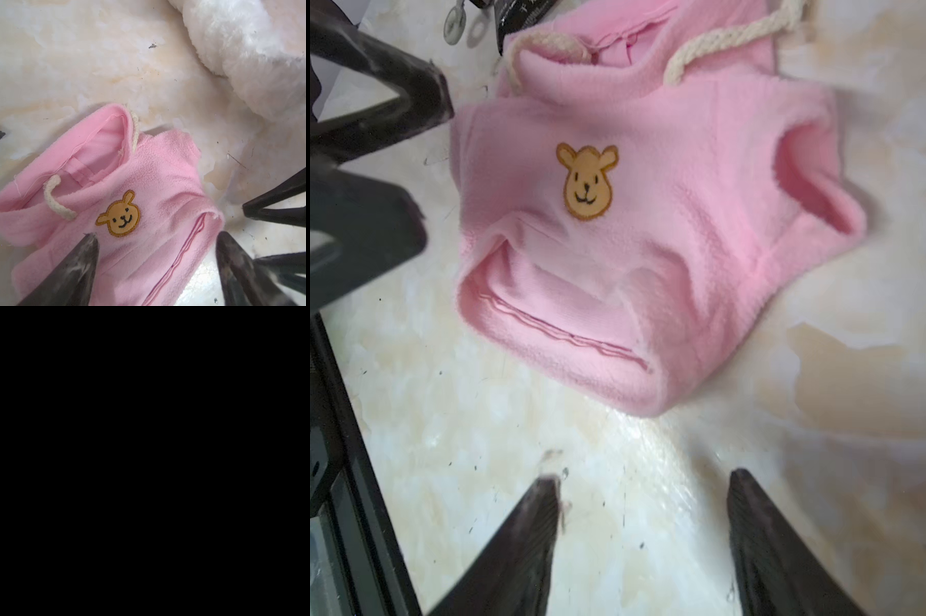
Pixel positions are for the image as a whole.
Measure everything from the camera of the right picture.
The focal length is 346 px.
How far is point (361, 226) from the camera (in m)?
0.073
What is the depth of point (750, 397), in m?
0.119
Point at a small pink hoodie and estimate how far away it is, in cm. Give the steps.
Location: (642, 240)
Edge pixels: (474, 328), (774, 59)
Size in pixels = √((774 − 474)² + (328 − 59)²) = 403 px
True size ≈ 17.4 cm
Depth = focal length × true size / size in pixels = 346 × 17.4 / 403 = 14.9 cm
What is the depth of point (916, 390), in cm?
9.7
